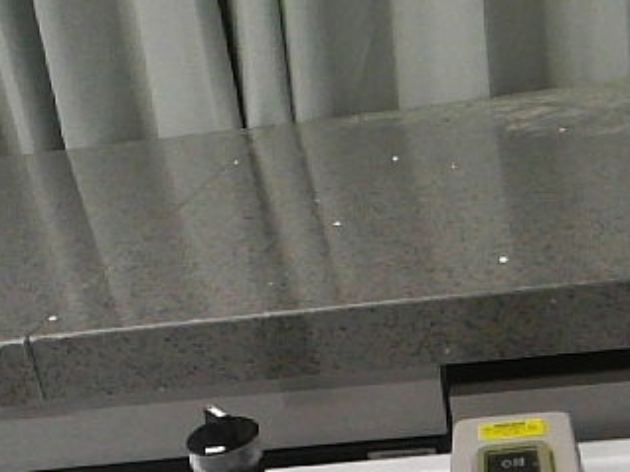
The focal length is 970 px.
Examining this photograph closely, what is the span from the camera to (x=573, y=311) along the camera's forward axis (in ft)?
1.59

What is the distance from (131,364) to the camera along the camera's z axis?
21.09 inches

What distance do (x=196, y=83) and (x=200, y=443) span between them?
740 millimetres

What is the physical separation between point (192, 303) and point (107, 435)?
0.09 metres

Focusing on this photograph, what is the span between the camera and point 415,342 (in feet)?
1.66

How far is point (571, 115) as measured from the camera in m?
0.91

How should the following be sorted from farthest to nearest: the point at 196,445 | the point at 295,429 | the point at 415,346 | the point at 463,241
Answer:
the point at 463,241
the point at 295,429
the point at 415,346
the point at 196,445

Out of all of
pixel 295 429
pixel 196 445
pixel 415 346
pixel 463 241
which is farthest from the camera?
pixel 463 241

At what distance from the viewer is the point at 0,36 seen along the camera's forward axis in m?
1.16

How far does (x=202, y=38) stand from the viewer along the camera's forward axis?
1.12 meters

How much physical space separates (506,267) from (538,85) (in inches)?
26.02

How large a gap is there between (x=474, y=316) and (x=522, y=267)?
46 millimetres

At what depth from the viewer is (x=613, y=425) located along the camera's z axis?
512mm

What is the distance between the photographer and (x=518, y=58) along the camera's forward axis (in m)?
1.11

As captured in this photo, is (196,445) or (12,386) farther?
(12,386)

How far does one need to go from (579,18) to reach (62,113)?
60.6 cm

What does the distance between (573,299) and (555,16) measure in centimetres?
70.3

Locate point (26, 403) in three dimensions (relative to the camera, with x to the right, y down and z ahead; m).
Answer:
(-0.160, 0.094, 0.555)

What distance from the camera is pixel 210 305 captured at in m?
0.55

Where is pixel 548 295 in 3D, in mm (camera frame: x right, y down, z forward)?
(118, 30, 484)

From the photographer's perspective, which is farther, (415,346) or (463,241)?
(463,241)

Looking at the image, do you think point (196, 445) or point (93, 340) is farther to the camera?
point (93, 340)

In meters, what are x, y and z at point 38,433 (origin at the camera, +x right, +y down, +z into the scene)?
(-0.158, 0.114, 0.570)
